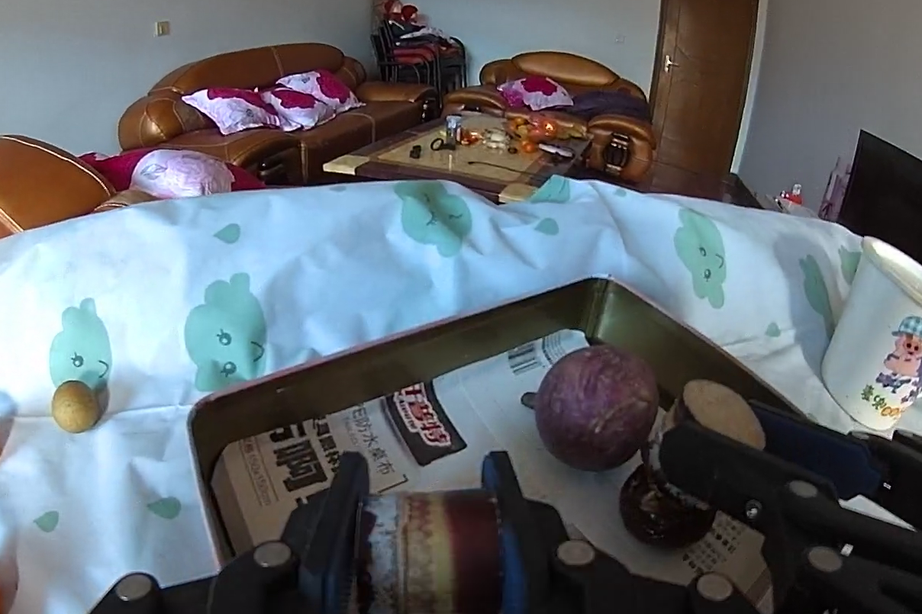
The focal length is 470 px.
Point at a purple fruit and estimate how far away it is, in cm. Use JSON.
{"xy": [595, 410], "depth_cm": 15.1}
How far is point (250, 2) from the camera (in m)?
2.36
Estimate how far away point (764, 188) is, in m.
2.79
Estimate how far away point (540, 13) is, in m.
3.22
